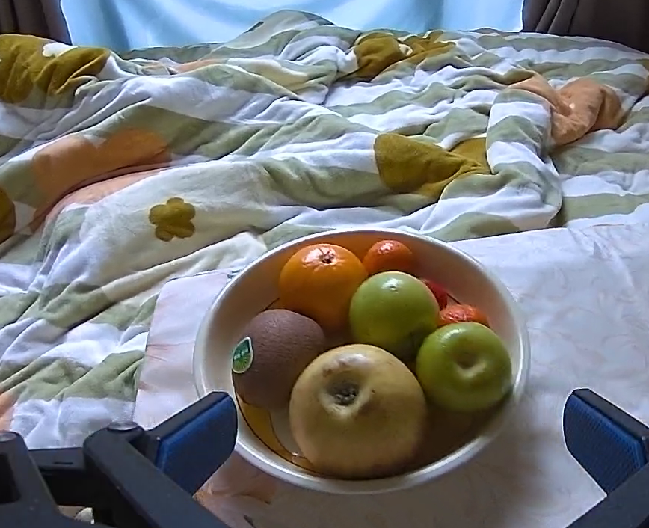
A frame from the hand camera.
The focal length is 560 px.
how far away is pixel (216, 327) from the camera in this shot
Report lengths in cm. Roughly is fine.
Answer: 34
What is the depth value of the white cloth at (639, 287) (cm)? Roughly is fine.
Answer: 36
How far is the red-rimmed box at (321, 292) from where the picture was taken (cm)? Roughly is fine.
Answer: Not in view.
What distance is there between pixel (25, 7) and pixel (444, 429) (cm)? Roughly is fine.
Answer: 143
